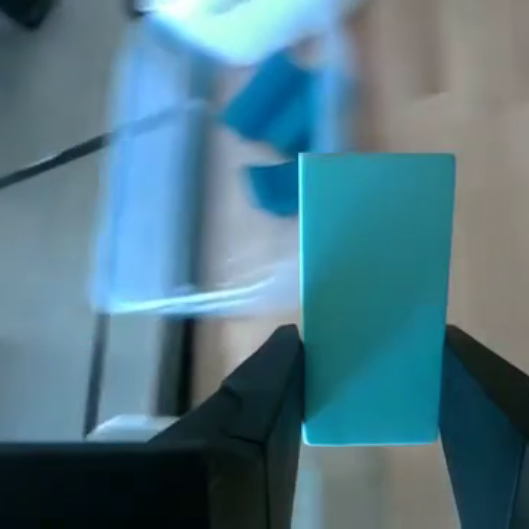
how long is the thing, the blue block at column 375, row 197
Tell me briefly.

The longest visible dimension of the blue block at column 375, row 197 is 56 millimetres.

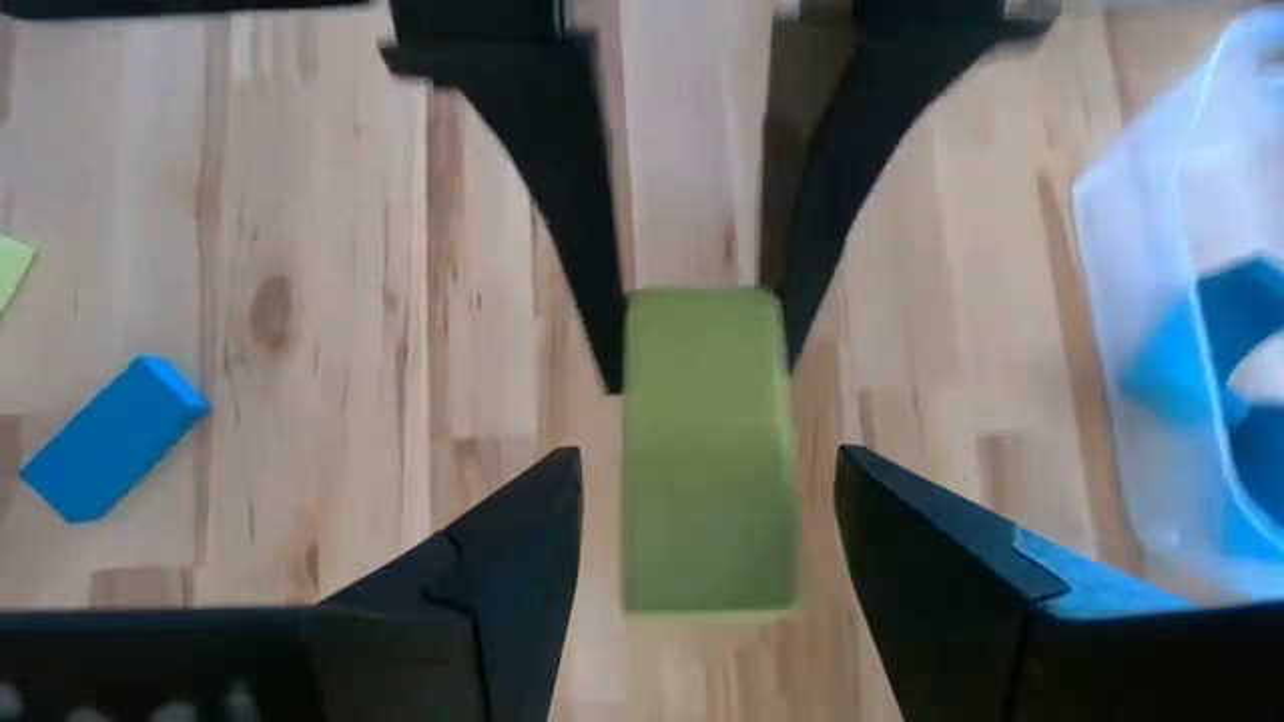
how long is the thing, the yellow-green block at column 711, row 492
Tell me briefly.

The longest visible dimension of the yellow-green block at column 711, row 492 is 58 millimetres.

